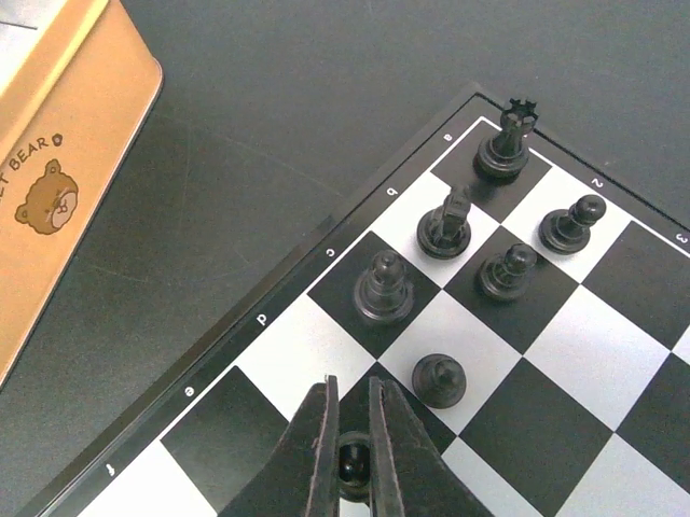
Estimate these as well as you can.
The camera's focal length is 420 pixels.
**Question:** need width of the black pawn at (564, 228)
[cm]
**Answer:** 2.1 centimeters.

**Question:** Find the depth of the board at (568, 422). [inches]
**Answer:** 4.7 inches.

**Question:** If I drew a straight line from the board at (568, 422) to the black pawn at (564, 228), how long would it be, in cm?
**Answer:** 5.8 centimeters.

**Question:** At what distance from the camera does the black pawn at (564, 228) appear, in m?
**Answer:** 0.133 meters.

